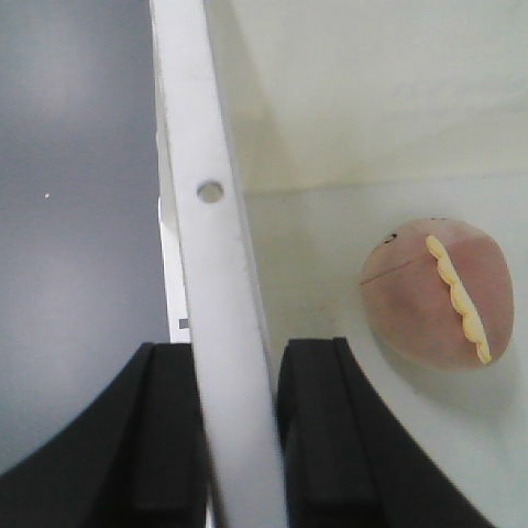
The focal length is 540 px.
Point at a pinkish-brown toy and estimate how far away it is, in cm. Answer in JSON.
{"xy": [438, 290], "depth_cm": 27.2}
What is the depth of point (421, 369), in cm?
32.9
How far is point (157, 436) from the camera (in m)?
0.084
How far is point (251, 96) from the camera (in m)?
0.260
